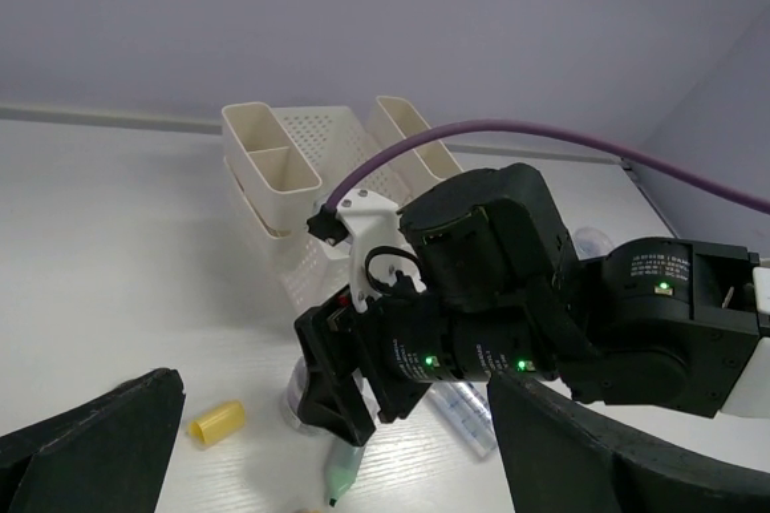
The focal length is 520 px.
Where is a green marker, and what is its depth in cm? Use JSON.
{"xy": [345, 456], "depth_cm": 43.3}
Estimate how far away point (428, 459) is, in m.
0.466
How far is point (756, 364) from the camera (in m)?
0.219
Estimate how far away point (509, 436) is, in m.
0.135
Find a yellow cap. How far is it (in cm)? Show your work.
Position in the image: (225, 419)
Edges: (195, 435), (243, 411)
Span in pixels = √((243 - 195)² + (435 - 411)²) = 54 px
True span ≈ 4.2 cm
Depth = focal length · true span / span in pixels = 520 · 4.2 / 54 = 40.4 cm
